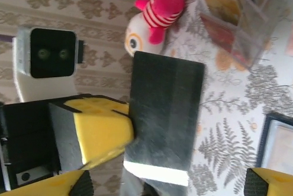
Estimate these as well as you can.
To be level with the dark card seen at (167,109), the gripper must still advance 5.1 cm.
